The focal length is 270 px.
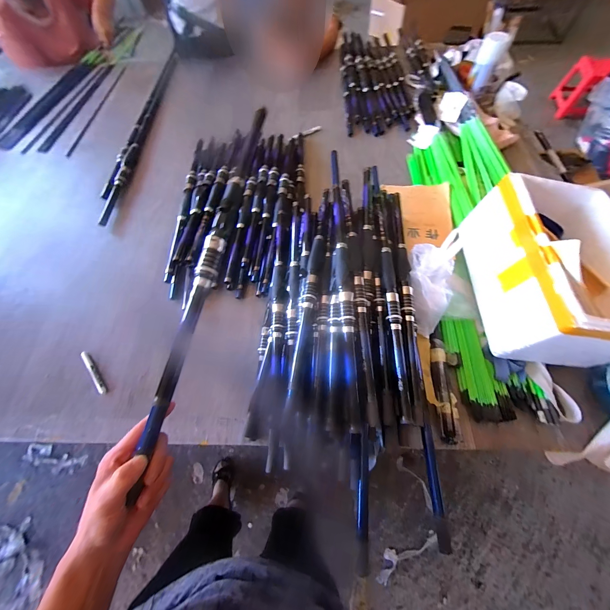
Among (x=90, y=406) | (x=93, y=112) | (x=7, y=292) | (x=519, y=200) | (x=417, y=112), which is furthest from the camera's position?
(x=93, y=112)

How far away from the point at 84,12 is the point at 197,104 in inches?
32.91

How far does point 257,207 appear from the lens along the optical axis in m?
0.725

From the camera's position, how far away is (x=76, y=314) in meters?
0.670

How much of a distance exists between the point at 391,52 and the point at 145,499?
1.495 metres

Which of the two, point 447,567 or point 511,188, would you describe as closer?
point 511,188

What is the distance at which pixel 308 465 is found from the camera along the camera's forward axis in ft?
3.804

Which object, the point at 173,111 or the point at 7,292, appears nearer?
the point at 7,292

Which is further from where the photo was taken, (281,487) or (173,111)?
(281,487)

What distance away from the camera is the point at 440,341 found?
22.44 inches

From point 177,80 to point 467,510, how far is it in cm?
217.0

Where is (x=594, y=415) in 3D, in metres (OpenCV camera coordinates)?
(0.565, 0.216, 0.518)

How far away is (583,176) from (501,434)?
50.87 inches

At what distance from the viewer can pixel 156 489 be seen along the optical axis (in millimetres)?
295

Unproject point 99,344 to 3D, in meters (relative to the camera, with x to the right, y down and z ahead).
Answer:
(-0.495, 0.095, 0.638)

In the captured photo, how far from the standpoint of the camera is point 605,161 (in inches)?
64.43

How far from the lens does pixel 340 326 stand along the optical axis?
467mm

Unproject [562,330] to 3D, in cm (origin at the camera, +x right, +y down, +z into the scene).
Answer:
(38.1, 3.8, 39.3)

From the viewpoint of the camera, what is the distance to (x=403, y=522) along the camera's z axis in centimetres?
107.9

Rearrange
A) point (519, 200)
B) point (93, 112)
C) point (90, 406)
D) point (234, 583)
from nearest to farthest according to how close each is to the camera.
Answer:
point (234, 583) < point (519, 200) < point (90, 406) < point (93, 112)

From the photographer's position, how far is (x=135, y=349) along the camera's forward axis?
0.629 meters

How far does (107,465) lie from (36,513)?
1428mm

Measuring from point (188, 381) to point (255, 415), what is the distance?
17.1cm
